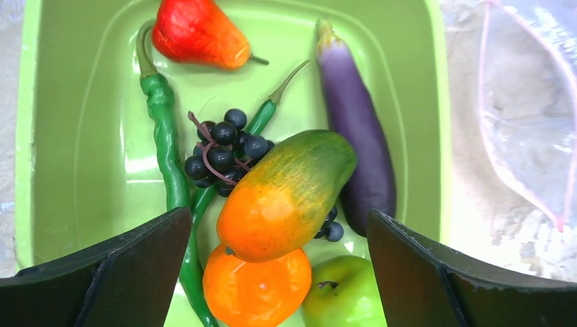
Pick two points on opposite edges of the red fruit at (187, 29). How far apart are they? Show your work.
Actual span ~ 7.1 cm
Opposite edges: (154, 25), (247, 39)
Apparent span = sqrt((247 - 154)**2 + (39 - 25)**2) = 94 px
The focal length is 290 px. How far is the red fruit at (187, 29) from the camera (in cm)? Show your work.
Distance from the camera = focal length * actual span / apparent span = 290 * 7.1 / 94 = 21.9 cm
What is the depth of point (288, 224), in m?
0.177
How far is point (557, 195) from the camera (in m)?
0.349
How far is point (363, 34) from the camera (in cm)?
28.0
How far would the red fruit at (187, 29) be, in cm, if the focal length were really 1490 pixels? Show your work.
Distance from the camera = focal length * actual span / apparent span = 1490 * 7.1 / 94 = 112.5 cm
